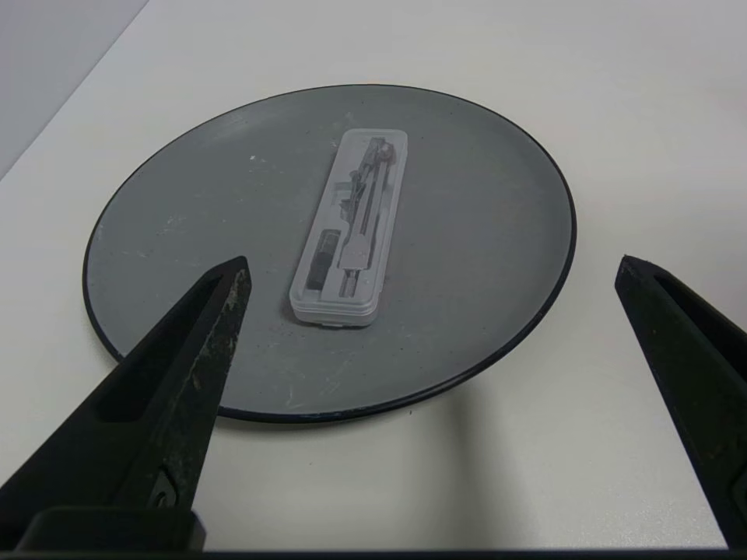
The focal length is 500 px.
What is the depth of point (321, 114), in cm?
30.5
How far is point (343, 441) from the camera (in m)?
0.18
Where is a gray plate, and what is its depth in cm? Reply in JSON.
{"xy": [206, 202], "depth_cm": 26.5}
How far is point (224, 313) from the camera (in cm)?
10.0
